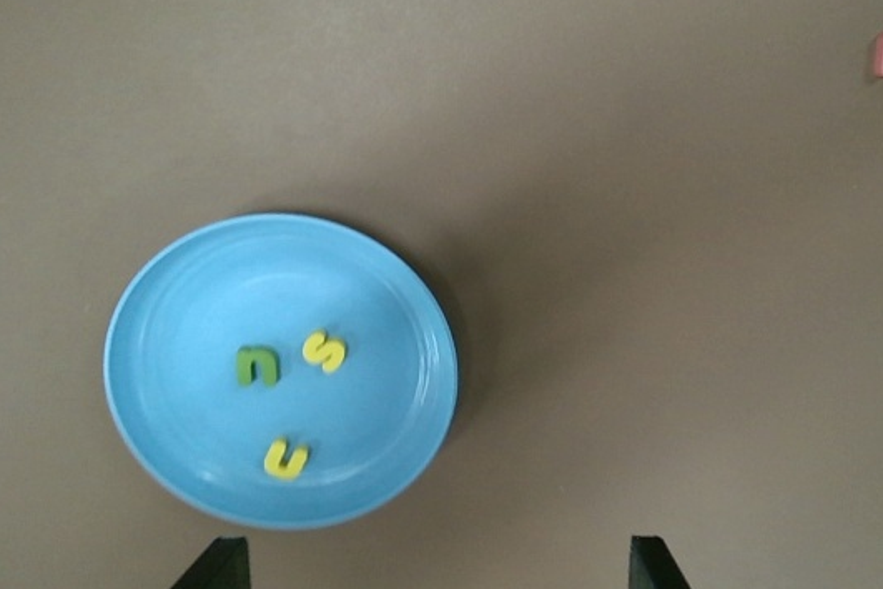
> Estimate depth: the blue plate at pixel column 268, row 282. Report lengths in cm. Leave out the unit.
37.2
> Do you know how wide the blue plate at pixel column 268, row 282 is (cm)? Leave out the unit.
19.7
